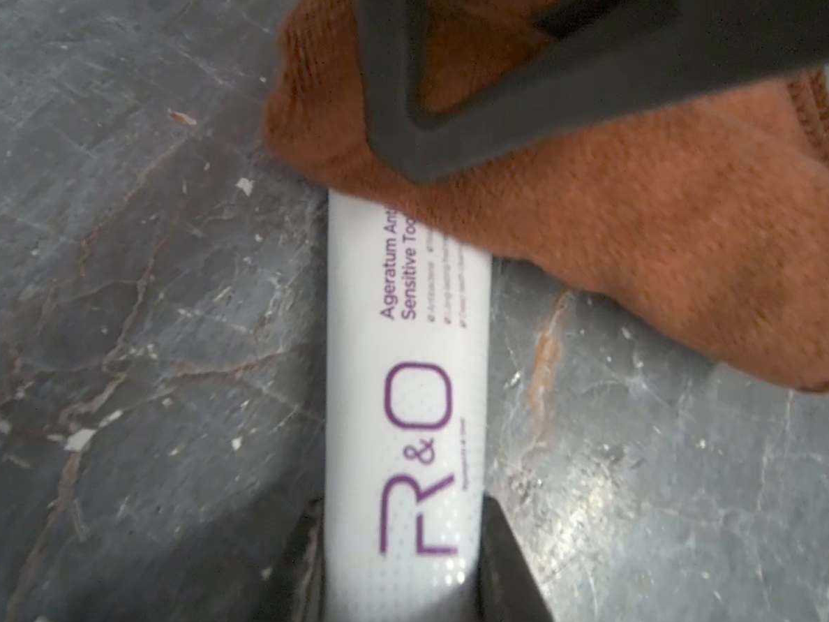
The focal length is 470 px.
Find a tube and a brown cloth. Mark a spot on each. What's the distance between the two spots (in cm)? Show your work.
Tube: at (409, 281), depth: about 9.1 cm
Brown cloth: at (702, 209), depth: about 8.8 cm
Gap across the image: about 5.6 cm
Depth gap = 9.1 - 8.8 = 0.3 cm
Straight-line distance = sqrt(gap across the image^2 + depth gap^2) = sqrt(5.6^2 + 0.3^2) = 5.6 cm
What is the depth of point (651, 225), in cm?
9.0
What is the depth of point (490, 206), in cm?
9.2
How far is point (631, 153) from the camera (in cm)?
8.5
